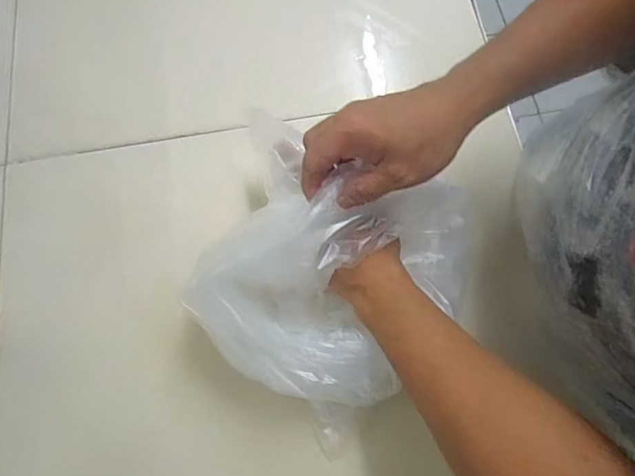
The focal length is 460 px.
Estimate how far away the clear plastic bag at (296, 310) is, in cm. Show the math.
Edge pixels: (434, 181), (327, 454)
Real span ≈ 25.8 cm
Span in pixels = √((434 − 327)² + (454 − 181)²) = 293 px
Distance = focal length × real span ÷ span in pixels = 460 × 25.8 ÷ 293 = 40.5 cm
